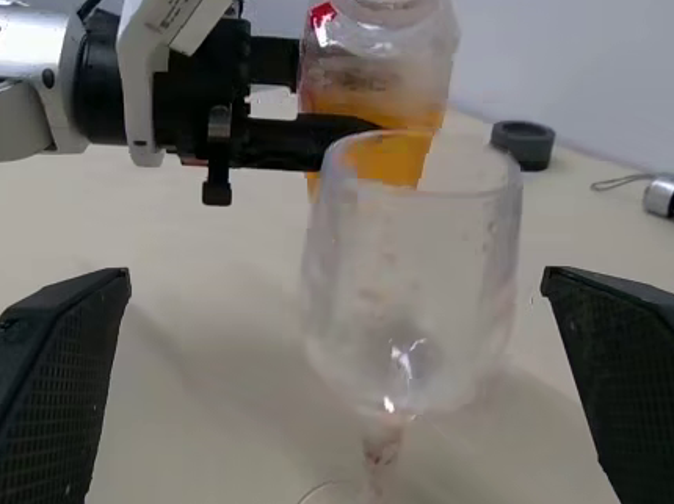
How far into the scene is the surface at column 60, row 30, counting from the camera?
23.6 cm

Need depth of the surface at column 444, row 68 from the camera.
24.7 cm

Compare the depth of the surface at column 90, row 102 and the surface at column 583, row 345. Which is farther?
The surface at column 90, row 102

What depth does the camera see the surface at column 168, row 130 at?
24.3 cm

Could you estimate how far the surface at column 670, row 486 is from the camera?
7.6 cm

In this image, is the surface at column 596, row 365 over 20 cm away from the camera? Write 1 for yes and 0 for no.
0

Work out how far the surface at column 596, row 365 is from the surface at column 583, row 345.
0.4 cm

